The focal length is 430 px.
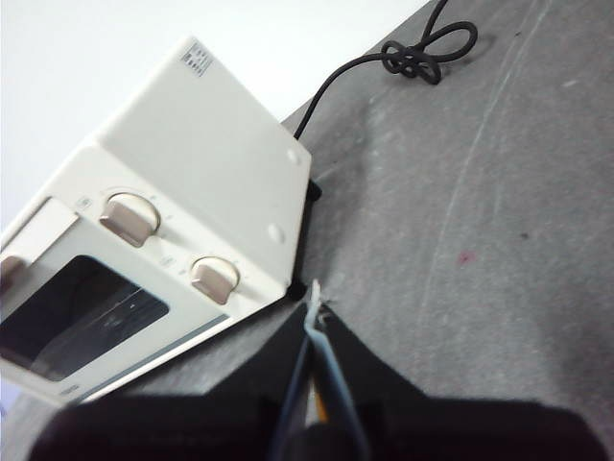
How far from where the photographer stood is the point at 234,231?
1.057 ft

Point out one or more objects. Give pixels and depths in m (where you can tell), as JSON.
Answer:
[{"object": "cord", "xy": [422, 52]}, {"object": "oven", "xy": [211, 134], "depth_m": 0.353}]

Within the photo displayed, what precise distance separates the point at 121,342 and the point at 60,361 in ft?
0.289

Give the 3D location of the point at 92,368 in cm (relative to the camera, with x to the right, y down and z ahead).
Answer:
(-22.6, 14.2, 44.2)

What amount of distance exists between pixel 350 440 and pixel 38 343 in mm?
443

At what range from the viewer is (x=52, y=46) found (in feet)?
2.239

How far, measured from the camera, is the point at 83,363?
1.436 feet

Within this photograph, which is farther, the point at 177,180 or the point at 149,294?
the point at 149,294

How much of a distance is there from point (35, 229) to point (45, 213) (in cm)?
2.1

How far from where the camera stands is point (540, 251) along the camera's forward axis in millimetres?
239

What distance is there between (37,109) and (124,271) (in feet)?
1.859

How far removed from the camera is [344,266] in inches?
14.17

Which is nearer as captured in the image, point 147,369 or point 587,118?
point 587,118

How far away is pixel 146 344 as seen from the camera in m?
0.405

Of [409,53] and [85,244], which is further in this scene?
[409,53]

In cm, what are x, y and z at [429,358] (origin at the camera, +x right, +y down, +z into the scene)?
(6.5, 7.3, 24.5)

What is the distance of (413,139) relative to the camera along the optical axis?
0.416 m

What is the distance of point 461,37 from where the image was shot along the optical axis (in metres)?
0.481
